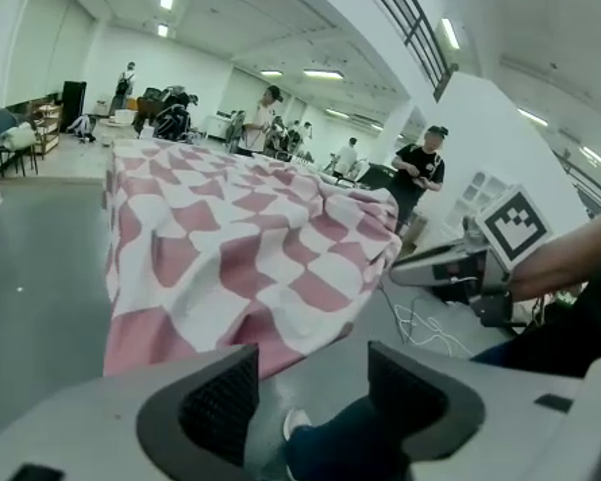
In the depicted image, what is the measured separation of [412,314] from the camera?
1760 mm

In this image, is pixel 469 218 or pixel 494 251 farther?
pixel 469 218

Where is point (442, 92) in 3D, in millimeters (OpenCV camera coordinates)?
(2874, -3128, 3110)

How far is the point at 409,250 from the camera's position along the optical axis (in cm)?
346.6

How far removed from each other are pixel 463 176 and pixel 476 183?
0.25 meters

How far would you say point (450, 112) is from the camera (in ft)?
9.83

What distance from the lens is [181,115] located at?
1.57m

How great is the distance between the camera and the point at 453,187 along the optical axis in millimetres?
3002

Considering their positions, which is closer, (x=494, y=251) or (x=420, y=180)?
(x=494, y=251)

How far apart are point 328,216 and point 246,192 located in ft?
0.68

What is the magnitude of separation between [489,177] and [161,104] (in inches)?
225.21

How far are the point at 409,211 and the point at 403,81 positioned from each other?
224.0cm

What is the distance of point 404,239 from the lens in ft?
11.04

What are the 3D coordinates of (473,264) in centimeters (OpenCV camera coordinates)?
(19.5, 2.6, 18.4)

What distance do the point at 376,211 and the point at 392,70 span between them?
315.3 cm

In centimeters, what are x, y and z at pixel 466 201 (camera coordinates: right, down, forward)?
(283.8, -68.5, 283.1)

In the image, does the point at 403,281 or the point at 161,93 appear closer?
the point at 403,281

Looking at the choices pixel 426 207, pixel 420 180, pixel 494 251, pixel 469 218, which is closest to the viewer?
pixel 494 251

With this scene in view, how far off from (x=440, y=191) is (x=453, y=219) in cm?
57.2

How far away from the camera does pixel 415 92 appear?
8.902ft

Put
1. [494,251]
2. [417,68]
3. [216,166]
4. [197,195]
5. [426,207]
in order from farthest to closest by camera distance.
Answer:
[426,207] > [417,68] > [216,166] > [197,195] > [494,251]

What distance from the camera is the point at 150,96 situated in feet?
8.82

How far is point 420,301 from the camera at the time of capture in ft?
6.55
